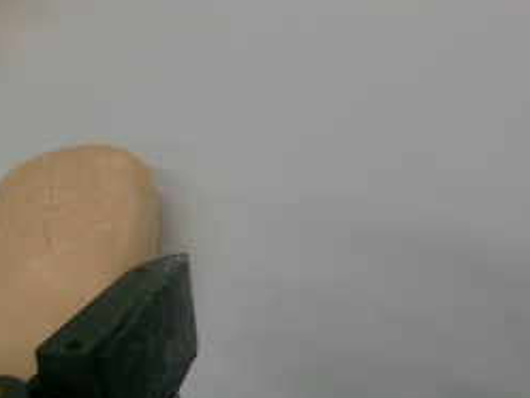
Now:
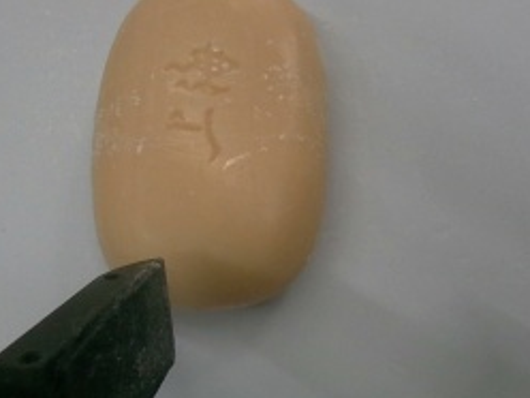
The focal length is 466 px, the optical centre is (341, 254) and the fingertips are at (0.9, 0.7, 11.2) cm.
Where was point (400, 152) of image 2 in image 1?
[231, 240]
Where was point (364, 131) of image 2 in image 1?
[200, 232]
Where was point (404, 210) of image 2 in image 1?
[236, 280]
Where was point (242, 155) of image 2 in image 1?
[70, 244]
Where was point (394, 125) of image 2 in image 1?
[225, 223]
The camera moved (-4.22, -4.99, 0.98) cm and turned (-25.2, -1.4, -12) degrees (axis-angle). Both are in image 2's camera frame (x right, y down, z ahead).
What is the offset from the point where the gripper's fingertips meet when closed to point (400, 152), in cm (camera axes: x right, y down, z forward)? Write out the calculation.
In image 1: (231, 240)
Lens distortion: small
Without the rotation = (231, 240) rotated by (25.2, 1.4, 12) degrees = (259, -6)
Shift in y = -6 − 152 = -158 px
Pixels from centre = -6 − 254 = -260 px
Depth = (focal length × move down − pixels from centre × move ahead) / shift = (466 × (-4.99) − (-260) × 0.98) / (-158) = (-2325.34 − (-254.8)) / (-158) = -2070.54 / (-158) = 13.1 cm
Right of the camera = (x − centre x) × depth / focal length = (400 − 341) × 13.1 / 466 = 1.7 cm
Down from the camera = (y − centre y) × depth / focal length = (152 − 254) × 13.1 / 466 = -2.9 cm
Offset = (right, down, depth) − fingertips = (1.7, -2.9, 13.1) − (0.9, 0.7, 11.2) = (0.8, -3.6, 1.9) cm
Would closing now pinch that exact spot? no
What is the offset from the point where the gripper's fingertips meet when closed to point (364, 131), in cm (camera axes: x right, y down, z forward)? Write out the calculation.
In image 1: (200, 232)
Lens distortion: small
Without the rotation = (200, 232) rotated by (25.2, 1.4, 12) degrees = (225, -24)
Shift in y = -24 − 131 = -155 px
Pixels from centre = -24 − 254 = -278 px
Depth = (focal length × move down − pixels from centre × move ahead) / shift = (466 × (-4.99) − (-278) × 0.98) / (-155) = (-2325.34 − (-272.44)) / (-155) = -2052.9 / (-155) = 13.2 cm
Right of the camera = (x − centre x) × depth / focal length = (364 − 341) × 13.2 / 466 = 0.7 cm
Down from the camera = (y − centre y) × depth / focal length = (131 − 254) × 13.2 / 466 = -3.5 cm
Offset = (right, down, depth) − fingertips = (0.7, -3.5, 13.2) − (0.9, 0.7, 11.2) = (-0.2, -4.2, 2.0) cm
Would closing now pinch that exact spot? no
